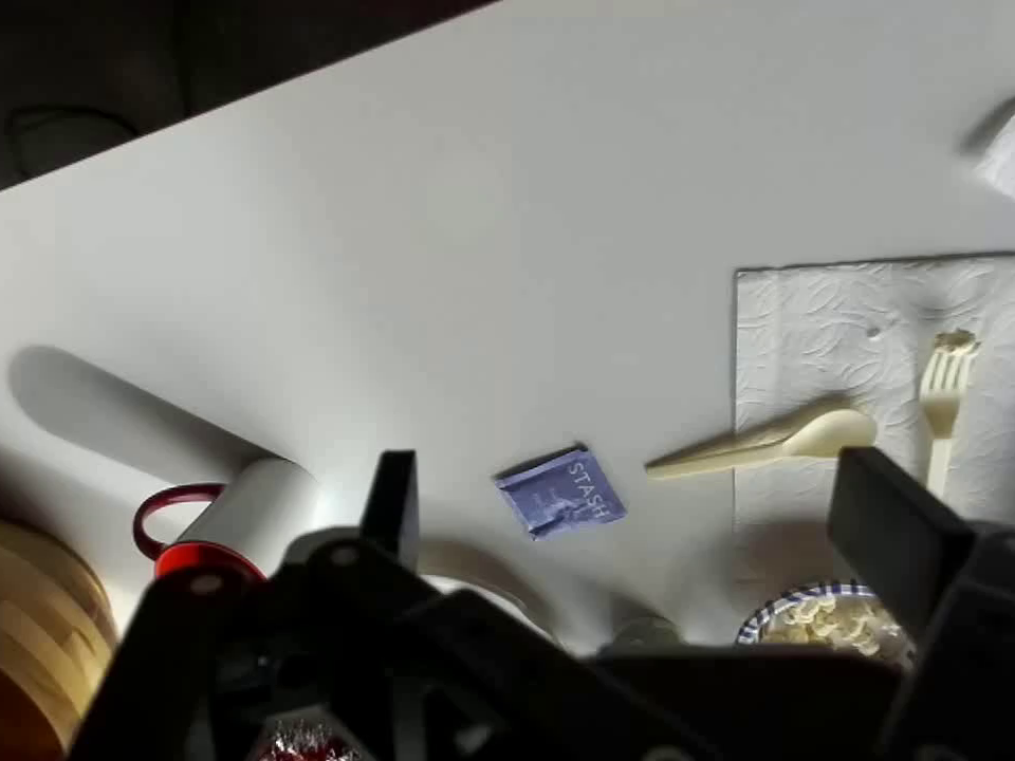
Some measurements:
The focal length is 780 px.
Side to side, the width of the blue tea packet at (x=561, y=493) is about 7 centimetres.
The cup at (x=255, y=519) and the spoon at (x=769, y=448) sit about 35 centimetres from each other.
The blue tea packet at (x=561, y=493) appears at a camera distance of 56 centimetres.
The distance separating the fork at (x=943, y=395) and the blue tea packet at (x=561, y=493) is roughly 25 centimetres.
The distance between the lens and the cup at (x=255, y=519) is 54 centimetres.
